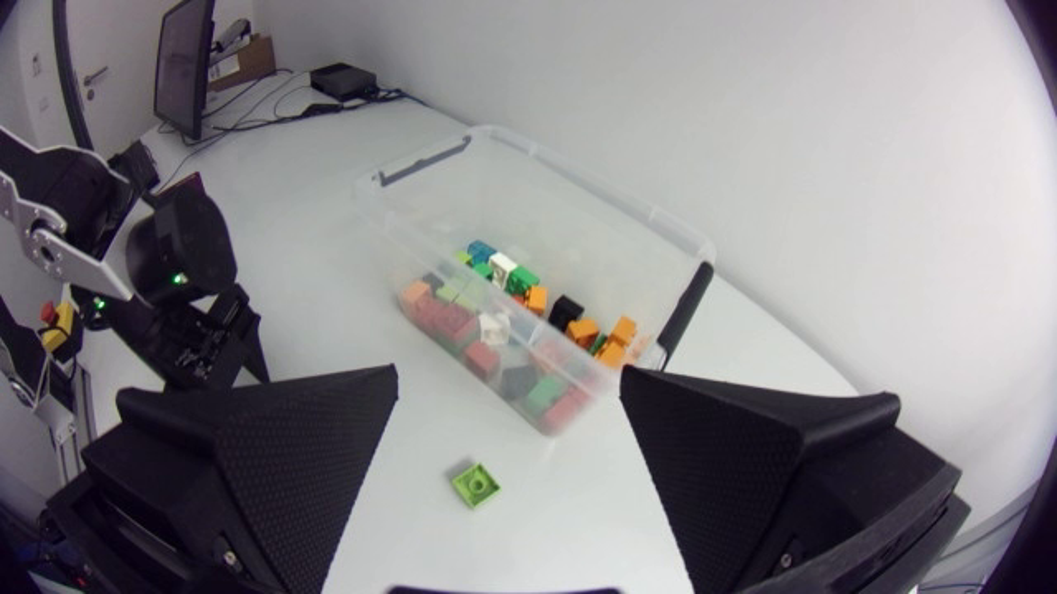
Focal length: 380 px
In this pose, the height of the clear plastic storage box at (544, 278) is 0.18 m.
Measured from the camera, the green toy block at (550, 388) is 0.27 m away.
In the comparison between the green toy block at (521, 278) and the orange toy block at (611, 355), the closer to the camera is the orange toy block.
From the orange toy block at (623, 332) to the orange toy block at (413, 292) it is 0.21 m.
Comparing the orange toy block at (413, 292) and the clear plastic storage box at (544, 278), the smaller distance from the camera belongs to the orange toy block.
